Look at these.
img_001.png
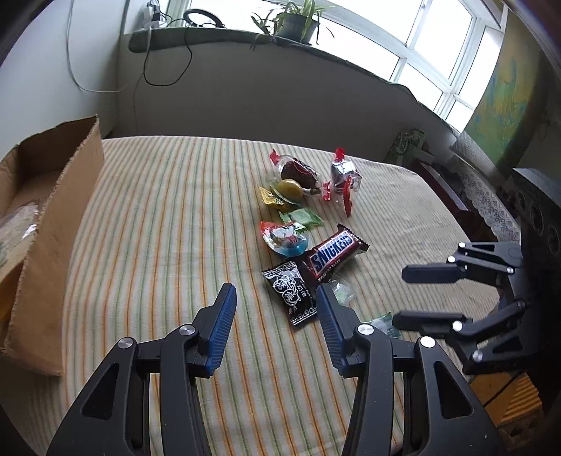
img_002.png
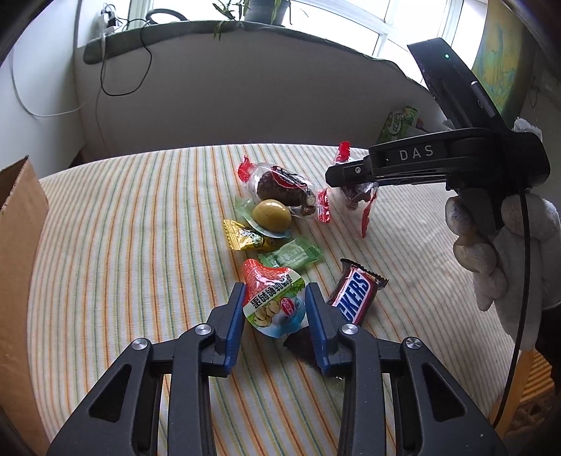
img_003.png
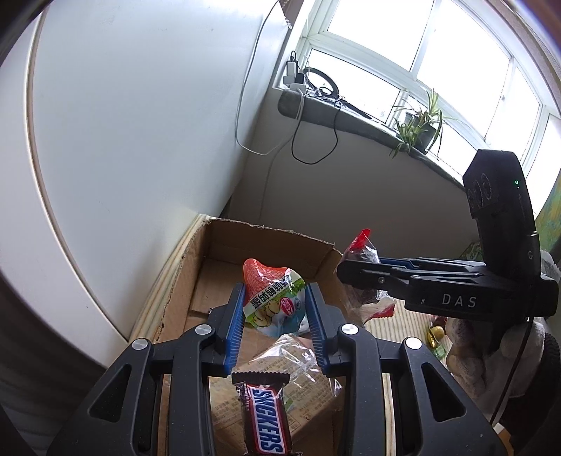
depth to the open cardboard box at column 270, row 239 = 9.9 inches
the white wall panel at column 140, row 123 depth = 4.5 inches
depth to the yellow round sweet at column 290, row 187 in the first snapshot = 8.7 inches
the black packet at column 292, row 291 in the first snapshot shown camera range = 6.0 inches
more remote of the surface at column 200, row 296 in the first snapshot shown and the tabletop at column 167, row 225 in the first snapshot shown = The tabletop at column 167, row 225 in the first snapshot shown
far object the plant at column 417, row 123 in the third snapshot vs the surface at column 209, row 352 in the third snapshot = The plant at column 417, row 123 in the third snapshot
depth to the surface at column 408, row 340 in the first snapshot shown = 6.1 inches
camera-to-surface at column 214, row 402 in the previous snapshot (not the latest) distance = 3.3 inches
